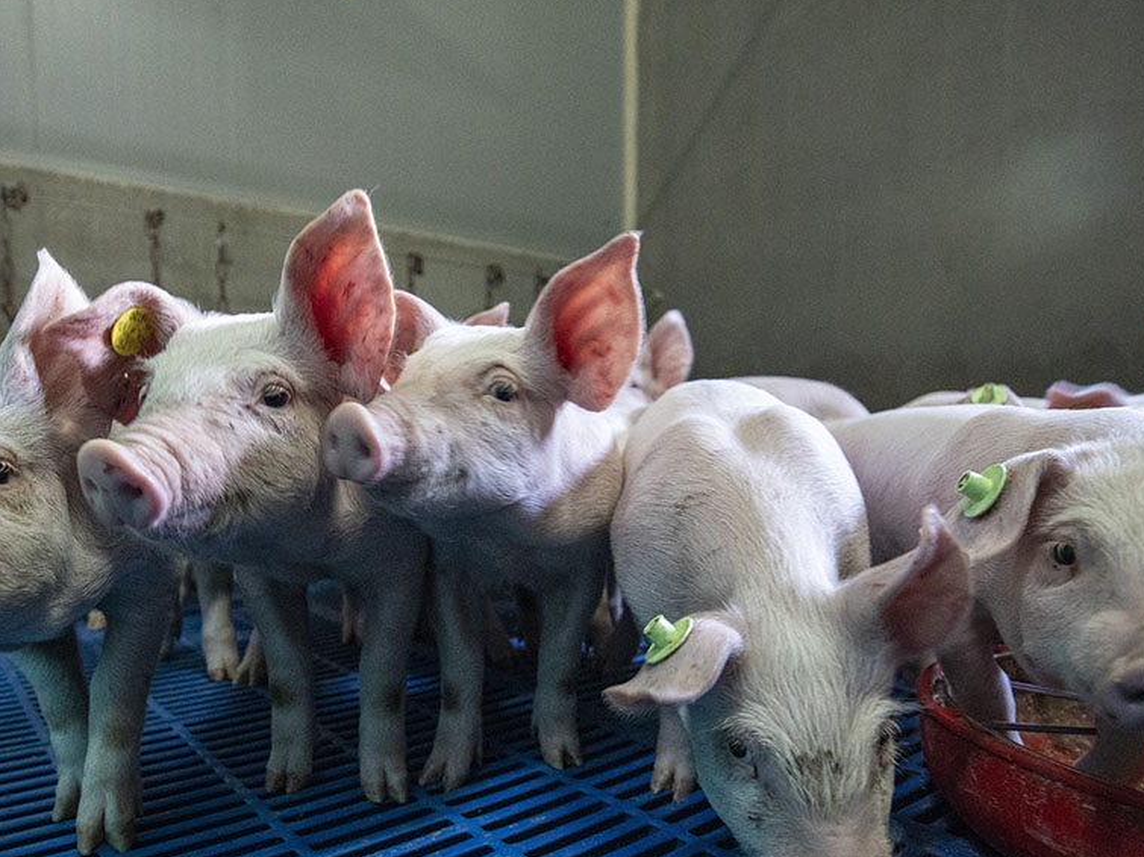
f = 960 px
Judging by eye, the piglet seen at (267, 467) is 63.3 centimeters from the camera.
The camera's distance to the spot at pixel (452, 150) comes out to 183.0 centimeters.
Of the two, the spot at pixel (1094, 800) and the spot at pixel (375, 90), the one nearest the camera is the spot at pixel (1094, 800).
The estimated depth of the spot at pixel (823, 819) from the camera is 55.5 centimeters.
